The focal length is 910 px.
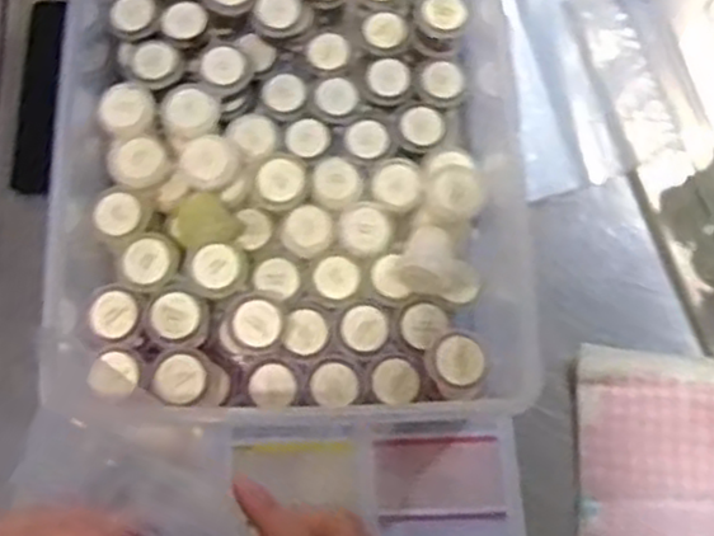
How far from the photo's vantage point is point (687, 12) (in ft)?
2.34

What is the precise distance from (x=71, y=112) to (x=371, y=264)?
0.22 meters

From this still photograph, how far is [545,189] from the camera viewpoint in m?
0.66

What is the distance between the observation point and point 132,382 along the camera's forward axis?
0.56 meters

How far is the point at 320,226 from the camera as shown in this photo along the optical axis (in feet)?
2.06

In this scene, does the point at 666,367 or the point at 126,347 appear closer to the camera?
the point at 126,347

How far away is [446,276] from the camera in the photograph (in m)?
0.60

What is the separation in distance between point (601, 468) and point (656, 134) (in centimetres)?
25.3

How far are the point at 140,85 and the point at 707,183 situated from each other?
0.40 m

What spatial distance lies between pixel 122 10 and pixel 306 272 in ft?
0.74

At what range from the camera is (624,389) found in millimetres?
634

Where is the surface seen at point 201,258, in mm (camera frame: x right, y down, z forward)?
(-100, -7, 582)

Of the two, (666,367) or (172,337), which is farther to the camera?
(666,367)

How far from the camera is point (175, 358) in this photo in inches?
22.27

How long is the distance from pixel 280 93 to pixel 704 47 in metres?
0.33

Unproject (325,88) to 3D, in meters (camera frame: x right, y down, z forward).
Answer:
(-0.023, -0.130, 0.648)

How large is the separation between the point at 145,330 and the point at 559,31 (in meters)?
0.39

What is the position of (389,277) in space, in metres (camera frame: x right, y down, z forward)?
(0.021, 0.005, 0.615)

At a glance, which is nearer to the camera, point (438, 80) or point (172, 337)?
point (172, 337)

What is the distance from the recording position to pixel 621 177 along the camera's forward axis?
68.6 centimetres

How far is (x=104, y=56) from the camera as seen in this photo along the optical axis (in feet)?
2.13
